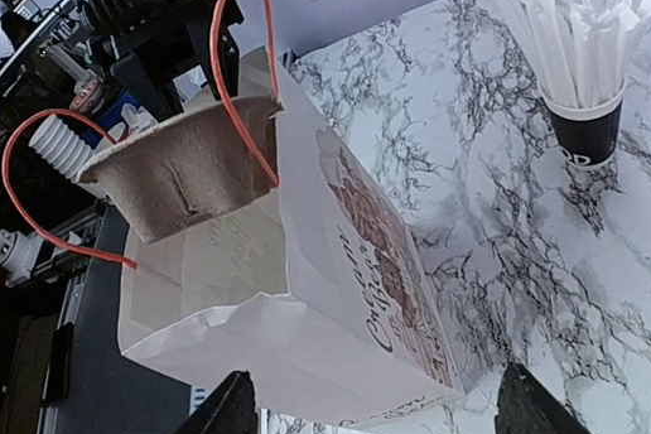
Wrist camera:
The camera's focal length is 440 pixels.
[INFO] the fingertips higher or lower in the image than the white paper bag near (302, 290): Lower.
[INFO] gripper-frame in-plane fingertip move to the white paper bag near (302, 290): Go 1 inch left and 1 inch down.
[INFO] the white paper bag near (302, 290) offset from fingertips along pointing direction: 3 inches.
